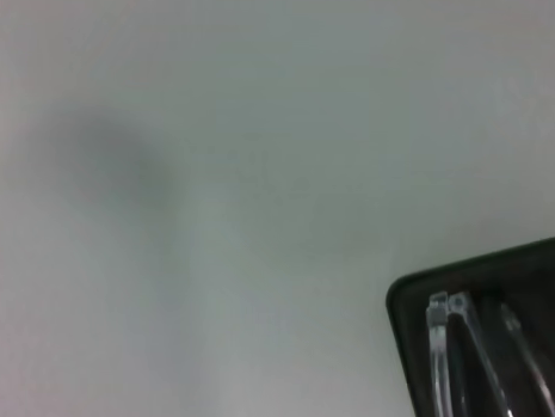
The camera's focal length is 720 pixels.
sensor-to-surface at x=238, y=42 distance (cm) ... 27.6
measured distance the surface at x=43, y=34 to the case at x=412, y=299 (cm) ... 17.8
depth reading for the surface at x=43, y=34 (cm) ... 29.1
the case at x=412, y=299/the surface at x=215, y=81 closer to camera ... case at x=412, y=299
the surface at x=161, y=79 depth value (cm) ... 27.8
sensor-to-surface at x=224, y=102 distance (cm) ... 27.1
